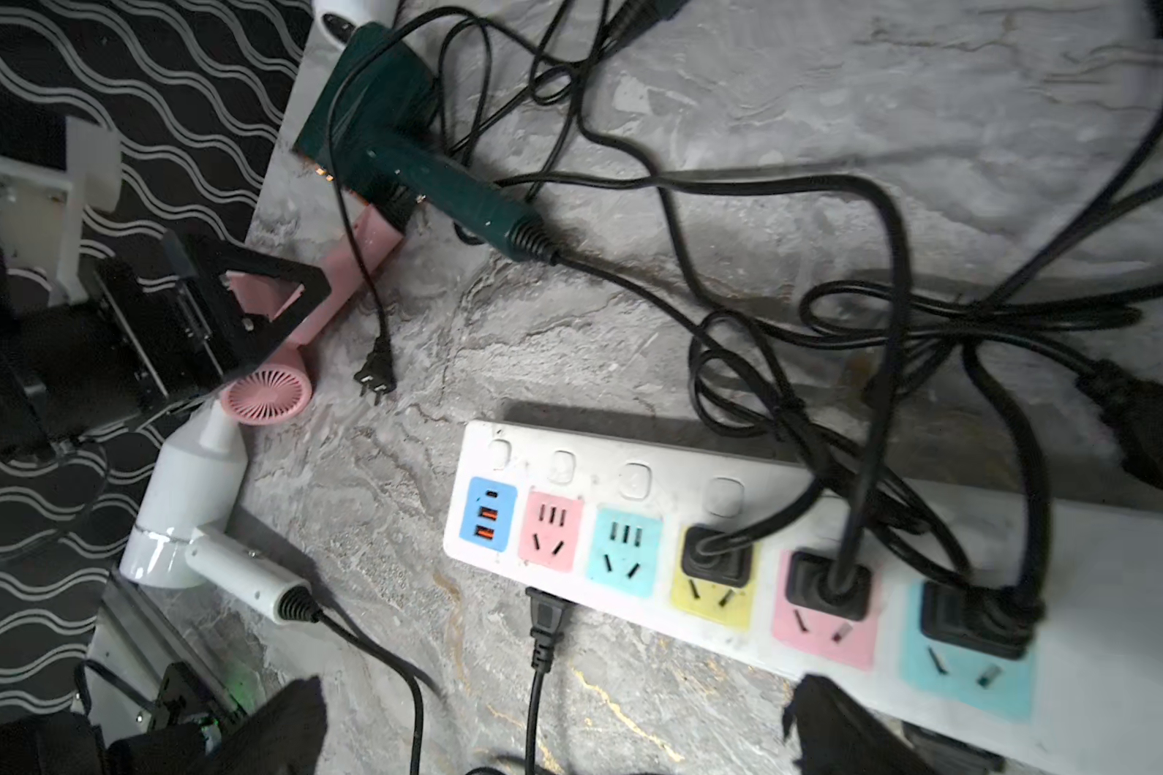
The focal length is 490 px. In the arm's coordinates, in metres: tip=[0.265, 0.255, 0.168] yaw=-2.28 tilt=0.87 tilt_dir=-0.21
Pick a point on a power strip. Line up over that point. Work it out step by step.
Power strip: pixel (1129, 598)
Going straight down, the gripper lands at: (718, 640)
Error right in the picture: about 0.123 m
Error up in the picture: about 0.018 m
Picture right, in the arm's axes = (cos(yaw), sin(yaw)) = (cos(-2.28), sin(-2.28)) = (-0.651, -0.759)
Picture up, in the arm's axes = (-sin(yaw), cos(yaw)) = (0.759, -0.651)
Move = error right * picture right + error up * picture up = 0.123 * (-0.651, -0.759) + 0.018 * (0.759, -0.651) = (-0.066, -0.105) m
New position = tip + move = (0.265, 0.255) + (-0.066, -0.105) = (0.199, 0.150) m
Distance to move = sqrt((-0.066)^2 + (-0.105)^2) = 0.124 m
Lined up before the move (within 0.02 m)? 0.124 >= 0.02, so no
